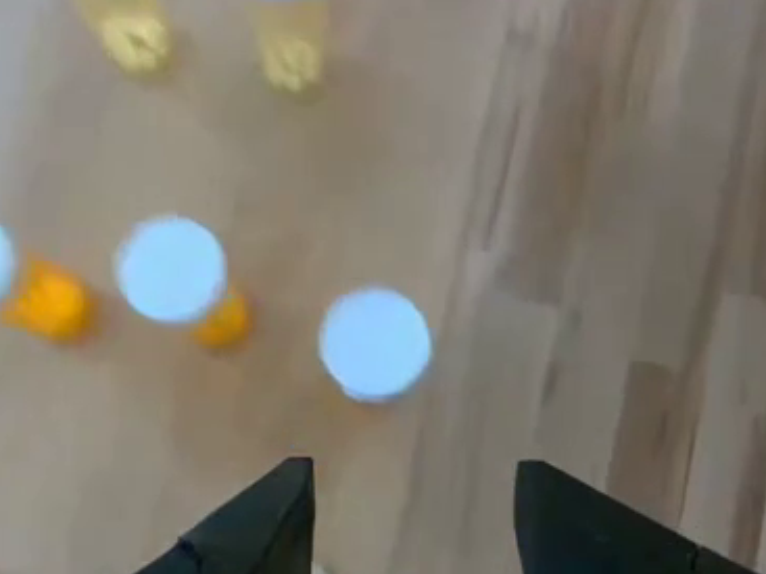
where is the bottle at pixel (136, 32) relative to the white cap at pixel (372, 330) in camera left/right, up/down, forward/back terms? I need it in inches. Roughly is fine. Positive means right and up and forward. [-3, 4, 2]
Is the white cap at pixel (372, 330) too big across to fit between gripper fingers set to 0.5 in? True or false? True.
